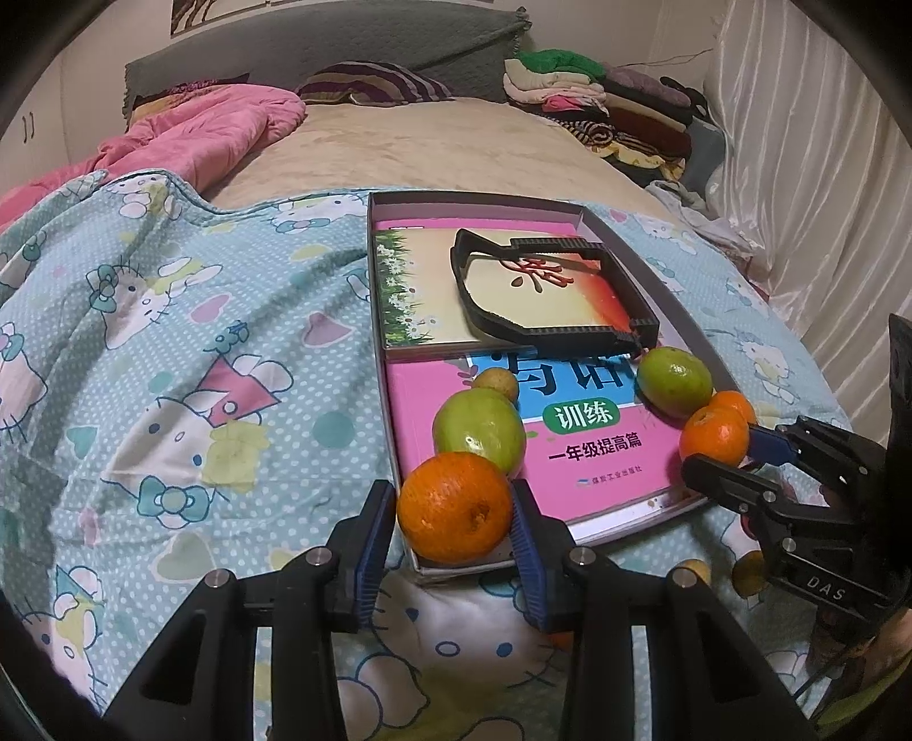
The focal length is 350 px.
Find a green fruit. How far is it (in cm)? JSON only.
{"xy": [479, 427], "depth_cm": 13.6}
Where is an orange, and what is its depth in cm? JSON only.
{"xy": [454, 507], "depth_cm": 10.1}
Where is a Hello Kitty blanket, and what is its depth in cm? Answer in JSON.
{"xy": [171, 370], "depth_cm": 16.1}
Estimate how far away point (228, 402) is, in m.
0.151
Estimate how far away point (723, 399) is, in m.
0.167
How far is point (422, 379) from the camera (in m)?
0.188
